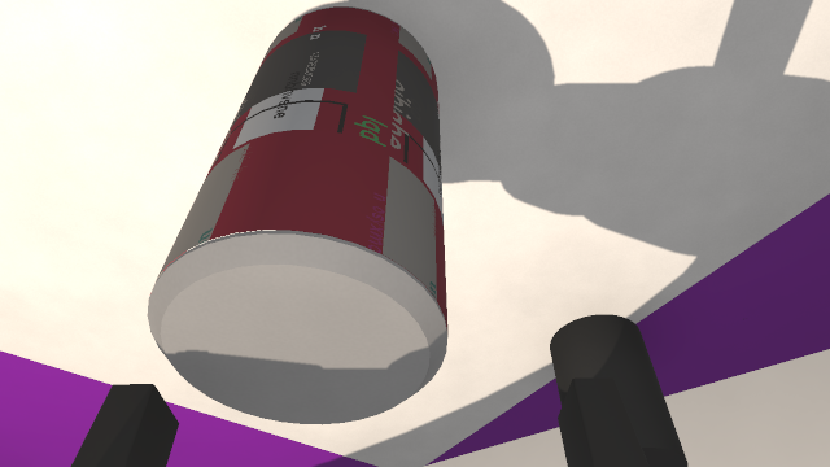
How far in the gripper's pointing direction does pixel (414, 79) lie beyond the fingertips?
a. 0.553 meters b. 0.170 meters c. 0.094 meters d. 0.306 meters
c
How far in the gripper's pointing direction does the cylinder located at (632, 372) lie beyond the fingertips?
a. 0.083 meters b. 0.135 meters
a
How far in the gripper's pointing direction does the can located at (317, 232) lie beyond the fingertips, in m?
0.013 meters.
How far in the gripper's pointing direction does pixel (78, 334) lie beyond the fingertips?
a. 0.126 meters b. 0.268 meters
a
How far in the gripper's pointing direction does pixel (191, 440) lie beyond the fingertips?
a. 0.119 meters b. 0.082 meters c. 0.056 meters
a
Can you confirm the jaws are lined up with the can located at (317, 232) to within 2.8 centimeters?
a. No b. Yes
a
